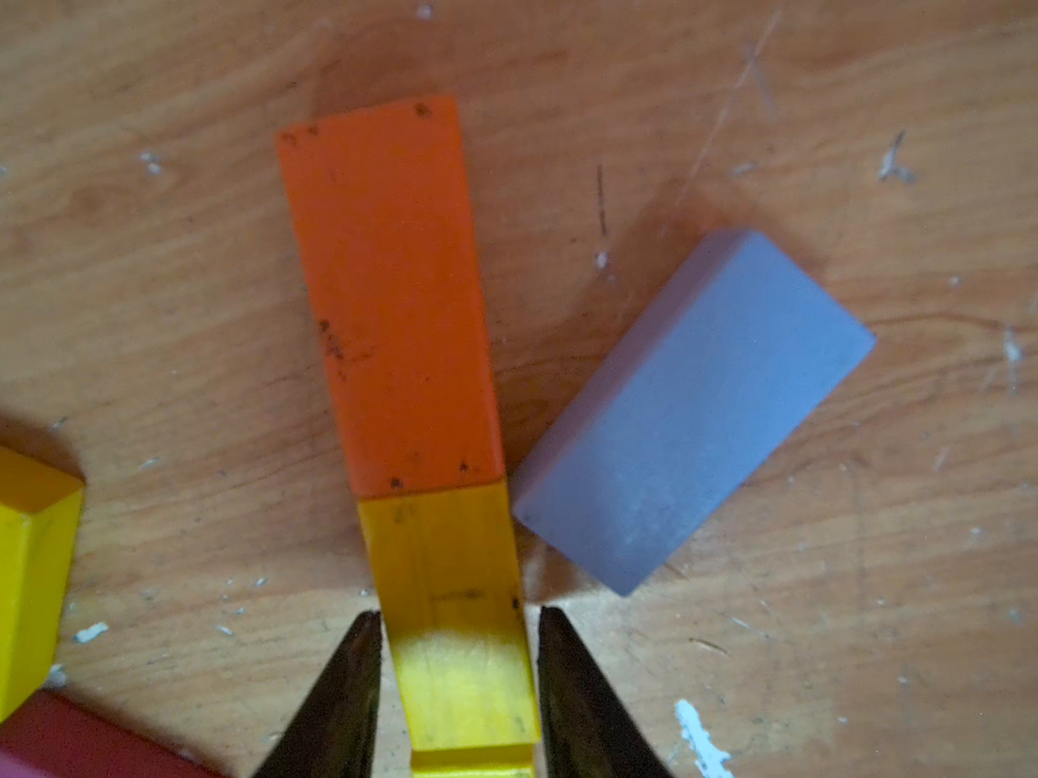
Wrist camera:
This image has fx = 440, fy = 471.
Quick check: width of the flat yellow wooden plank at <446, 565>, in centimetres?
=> About 3 centimetres
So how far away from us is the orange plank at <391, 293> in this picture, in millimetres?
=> About 74 millimetres
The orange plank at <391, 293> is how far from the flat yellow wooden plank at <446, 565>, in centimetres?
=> About 5 centimetres
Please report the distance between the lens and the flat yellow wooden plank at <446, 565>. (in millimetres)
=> About 86 millimetres
